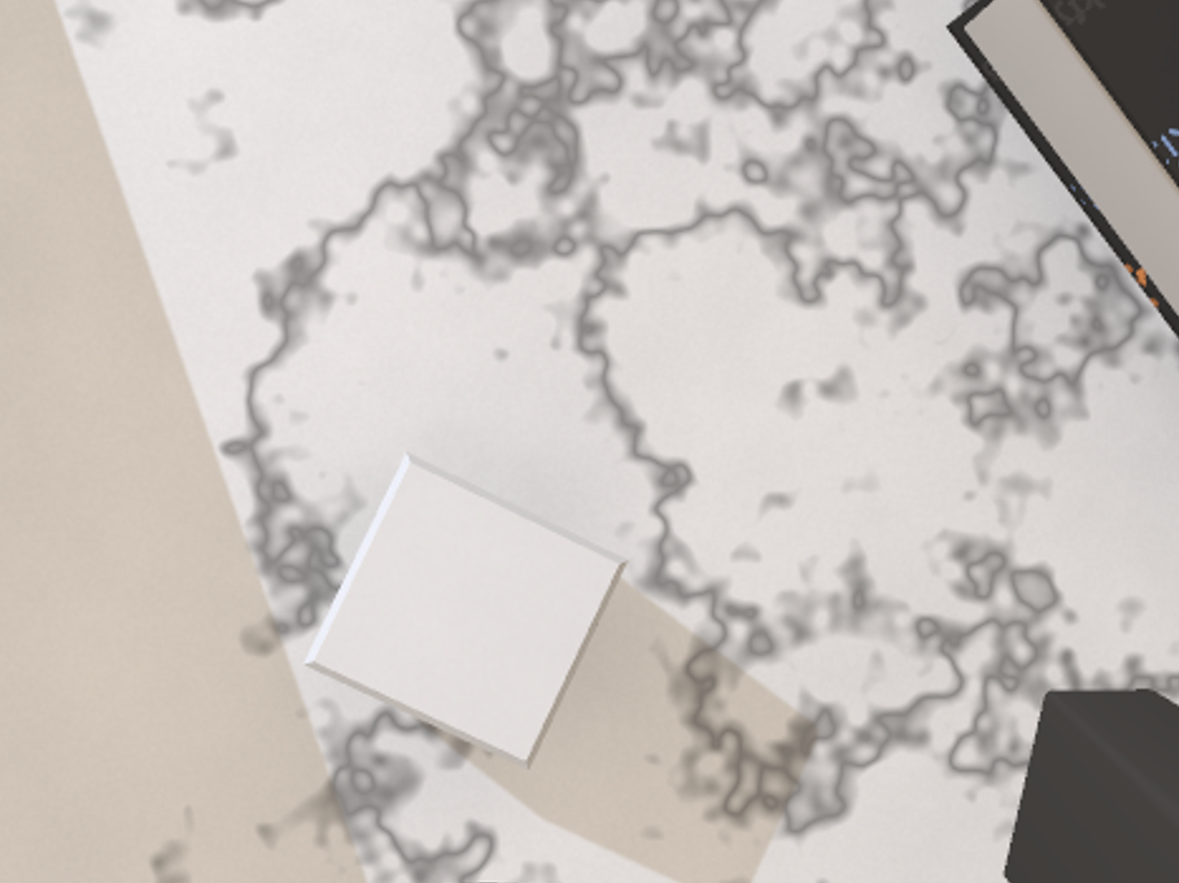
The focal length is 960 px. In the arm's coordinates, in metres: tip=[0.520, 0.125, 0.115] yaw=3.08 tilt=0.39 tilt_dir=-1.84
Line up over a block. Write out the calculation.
Block: pixel (465, 611)
Going straight down, the gripper lands at: (459, 712)
Offset right in the picture ≈ 0.000 m
Offset up in the picture ≈ 0.013 m
Picture right, in the arm's axes = (cos(yaw), sin(yaw)) = (cos(3.08), sin(3.08)) = (-0.998, 0.062)
Picture up, in the arm's axes = (-sin(yaw), cos(yaw)) = (-0.062, -0.998)
Move = offset right * picture right + offset up * picture up = 0.000 * (-0.998, 0.062) + 0.013 * (-0.062, -0.998) = (-0.001, -0.013) m
Goal = tip + move = (0.520, 0.125) + (-0.001, -0.013) = (0.519, 0.112) m
Length of the move = sqrt((-0.001)^2 + (-0.013)^2) = 0.013 m
Lined up already (within 0.02 m)? 0.013 < 0.02, so yes
